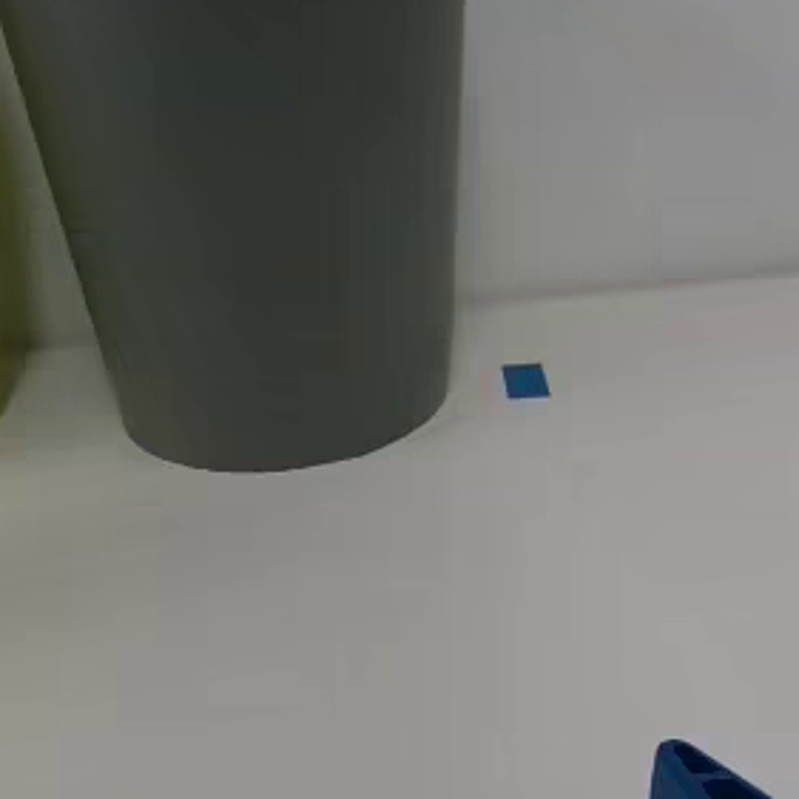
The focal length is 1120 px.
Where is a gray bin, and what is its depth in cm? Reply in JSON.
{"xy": [251, 149], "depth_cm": 40.1}
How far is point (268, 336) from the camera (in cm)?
44.2
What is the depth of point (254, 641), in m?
0.372
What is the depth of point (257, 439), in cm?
46.9
